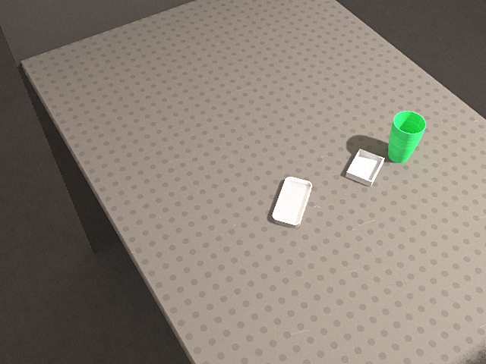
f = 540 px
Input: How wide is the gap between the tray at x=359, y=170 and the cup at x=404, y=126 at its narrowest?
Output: 0.6 in
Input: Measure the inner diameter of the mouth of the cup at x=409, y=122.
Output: 2.1 in
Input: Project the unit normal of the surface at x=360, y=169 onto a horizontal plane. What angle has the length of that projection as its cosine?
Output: 90 deg
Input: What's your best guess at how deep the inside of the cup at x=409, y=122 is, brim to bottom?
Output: 3.3 in
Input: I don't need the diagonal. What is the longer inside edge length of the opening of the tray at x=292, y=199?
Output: 3.7 in
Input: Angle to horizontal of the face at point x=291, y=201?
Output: 0 deg
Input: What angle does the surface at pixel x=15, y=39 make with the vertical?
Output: 0 deg
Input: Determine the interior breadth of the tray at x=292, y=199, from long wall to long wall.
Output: 1.8 in
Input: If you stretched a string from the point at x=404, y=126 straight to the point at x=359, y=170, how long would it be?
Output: 4.6 in
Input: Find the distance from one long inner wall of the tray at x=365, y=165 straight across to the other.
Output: 1.7 in
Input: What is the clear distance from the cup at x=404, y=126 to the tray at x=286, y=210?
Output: 6.5 in
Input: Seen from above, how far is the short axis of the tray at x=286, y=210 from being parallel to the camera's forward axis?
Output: 71 deg
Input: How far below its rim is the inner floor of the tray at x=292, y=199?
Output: 0.3 in
